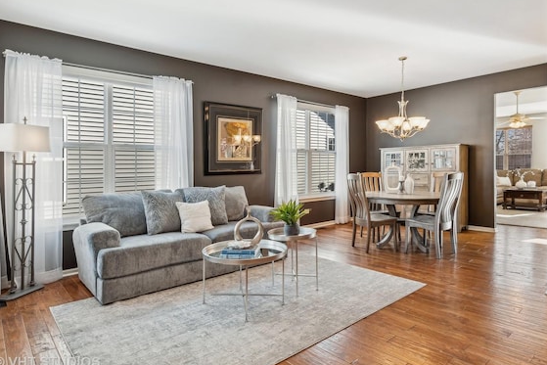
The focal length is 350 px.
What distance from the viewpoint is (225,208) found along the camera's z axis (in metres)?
4.37

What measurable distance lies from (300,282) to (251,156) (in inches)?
99.3

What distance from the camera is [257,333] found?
2.45 m

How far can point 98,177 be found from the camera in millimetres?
4073

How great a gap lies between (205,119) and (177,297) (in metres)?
2.63

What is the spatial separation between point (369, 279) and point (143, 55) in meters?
3.77

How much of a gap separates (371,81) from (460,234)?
118 inches

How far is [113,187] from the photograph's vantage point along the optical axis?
4.18 meters

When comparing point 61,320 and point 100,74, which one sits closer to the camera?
point 61,320

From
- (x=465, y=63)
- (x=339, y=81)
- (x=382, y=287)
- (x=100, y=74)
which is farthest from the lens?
(x=339, y=81)

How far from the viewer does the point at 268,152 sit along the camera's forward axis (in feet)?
18.9

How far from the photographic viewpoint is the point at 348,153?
276 inches

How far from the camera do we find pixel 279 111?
5.72m

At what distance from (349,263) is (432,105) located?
157 inches

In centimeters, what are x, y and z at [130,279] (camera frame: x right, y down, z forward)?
(-125, 85, 308)

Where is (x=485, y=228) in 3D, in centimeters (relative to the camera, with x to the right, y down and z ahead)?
(362, 78, 597)

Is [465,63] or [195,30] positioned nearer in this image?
[195,30]

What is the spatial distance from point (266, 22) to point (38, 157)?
2712 mm

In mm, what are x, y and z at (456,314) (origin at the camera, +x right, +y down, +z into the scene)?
(1418, 1022, 2726)

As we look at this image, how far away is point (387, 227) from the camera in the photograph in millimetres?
6275

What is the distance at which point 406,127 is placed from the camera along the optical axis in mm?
4759

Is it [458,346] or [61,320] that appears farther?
[61,320]

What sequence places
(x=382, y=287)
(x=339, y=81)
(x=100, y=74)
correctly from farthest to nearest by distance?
(x=339, y=81), (x=100, y=74), (x=382, y=287)
